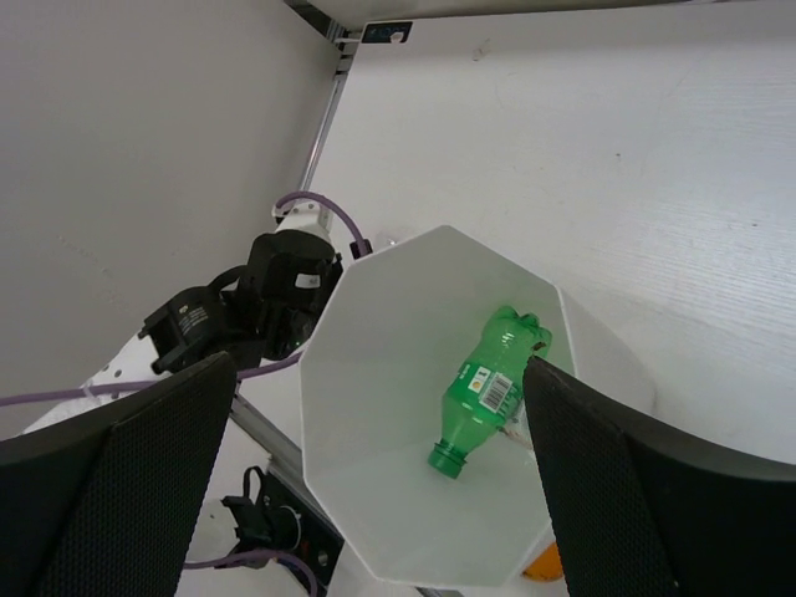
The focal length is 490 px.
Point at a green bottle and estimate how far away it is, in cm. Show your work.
Pixel: (485, 394)
Endpoints: (439, 470), (532, 314)
Apparent size = √((532 − 439)² + (470 − 314)²) = 182 px
Physical size ≈ 15.9 cm
Distance from the camera = focal length × physical size / apparent size = 490 × 15.9 / 182 = 42.8 cm
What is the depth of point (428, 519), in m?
0.357
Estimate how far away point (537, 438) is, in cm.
13.2
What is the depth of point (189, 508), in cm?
11.8
